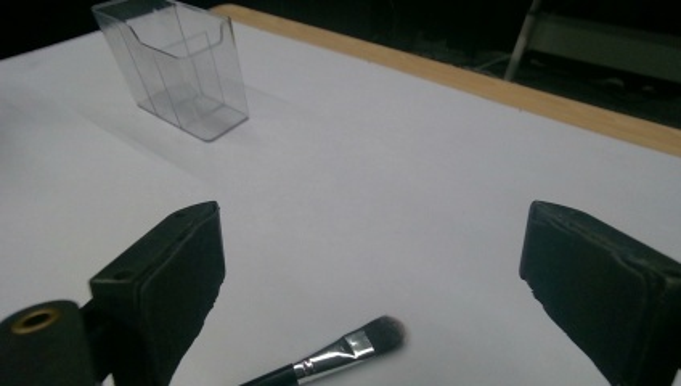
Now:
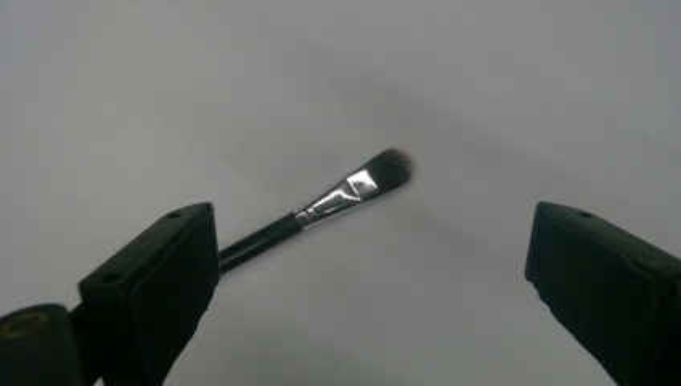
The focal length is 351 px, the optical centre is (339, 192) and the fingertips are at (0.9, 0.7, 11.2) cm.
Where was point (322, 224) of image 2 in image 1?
[318, 380]
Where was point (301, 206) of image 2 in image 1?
[299, 359]
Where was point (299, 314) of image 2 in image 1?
out of view
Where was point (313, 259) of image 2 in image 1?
out of view
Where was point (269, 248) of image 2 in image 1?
out of view
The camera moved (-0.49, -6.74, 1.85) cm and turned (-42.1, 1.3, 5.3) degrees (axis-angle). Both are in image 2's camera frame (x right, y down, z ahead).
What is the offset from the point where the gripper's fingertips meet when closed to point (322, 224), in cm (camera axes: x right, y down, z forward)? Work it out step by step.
Same point in image 1: (318, 380)
Lens distortion: small
With the camera's turn undone = (318, 380) rotated by (42.1, -1.3, -5.3) degrees = (316, 107)
Shift in y = 107 - 224 = -117 px
Pixels from centre = 107 - 192 = -85 px
Depth = (focal length × move down - pixels from centre × move ahead) / shift = (351 × (-6.74) - (-85) × 1.85) / (-117) = (-2365.74 - (-157.25)) / (-117) = -2208.49 / (-117) = 18.9 cm
Right of the camera = (x - centre x) × depth / focal length = (322 - 339) × 18.9 / 351 = -0.9 cm
Down from the camera = (y - centre y) × depth / focal length = (224 - 192) × 18.9 / 351 = 1.7 cm
From the fingertips = (right, down, depth) - fingertips = (-0.9, 1.7, 18.9) - (0.9, 0.7, 11.2) = (-1.8, 1.0, 7.7) cm
Between the fingers? no
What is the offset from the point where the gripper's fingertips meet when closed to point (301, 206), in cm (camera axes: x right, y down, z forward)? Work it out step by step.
Same point in image 1: (299, 359)
Lens distortion: small
With the camera's turn undone = (299, 359) rotated by (42.1, -1.3, -5.3) degrees = (296, 91)
Shift in y = 91 - 206 = -115 px
Pixels from centre = 91 - 192 = -101 px
Depth = (focal length × move down - pixels from centre × move ahead) / shift = (351 × (-6.74) - (-101) × 1.85) / (-115) = (-2365.74 - (-186.85)) / (-115) = -2178.89 / (-115) = 18.9 cm
Right of the camera = (x - centre x) × depth / focal length = (301 - 339) × 18.9 / 351 = -2.0 cm
Down from the camera = (y - centre y) × depth / focal length = (206 - 192) × 18.9 / 351 = 0.8 cm
From the fingertips = (right, down, depth) - fingertips = (-2.0, 0.8, 18.9) - (0.9, 0.7, 11.2) = (-2.9, 0.1, 7.7) cm
Between the fingers? no
